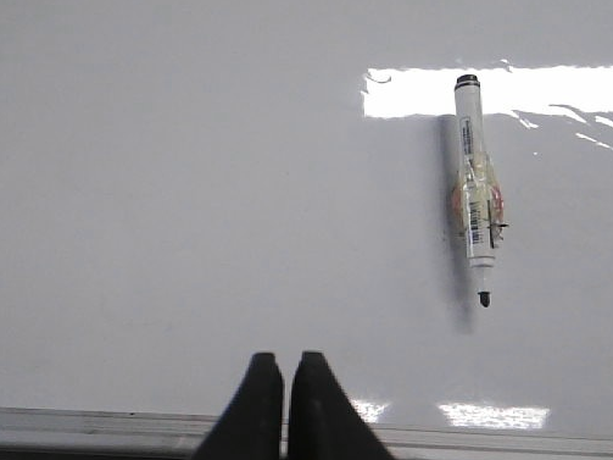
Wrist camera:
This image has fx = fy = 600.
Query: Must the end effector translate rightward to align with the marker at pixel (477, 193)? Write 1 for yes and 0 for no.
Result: 1
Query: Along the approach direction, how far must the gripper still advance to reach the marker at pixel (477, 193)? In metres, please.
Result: Still 0.221 metres.
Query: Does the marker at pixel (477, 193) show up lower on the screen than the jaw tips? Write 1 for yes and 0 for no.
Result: 0.
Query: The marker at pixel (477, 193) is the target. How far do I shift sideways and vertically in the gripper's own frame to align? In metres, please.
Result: Go 0.108 metres right and 0.029 metres down.
